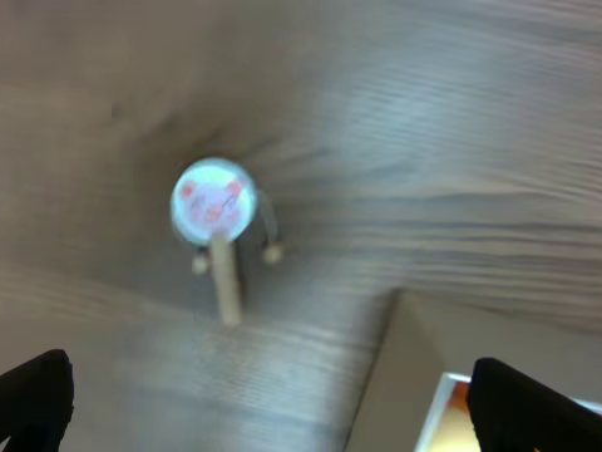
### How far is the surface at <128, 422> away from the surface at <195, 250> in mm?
148

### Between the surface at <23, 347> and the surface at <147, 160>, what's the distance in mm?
169

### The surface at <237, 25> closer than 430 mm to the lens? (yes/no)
yes

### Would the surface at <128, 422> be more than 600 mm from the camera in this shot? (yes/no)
no

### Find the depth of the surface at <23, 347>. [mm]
281

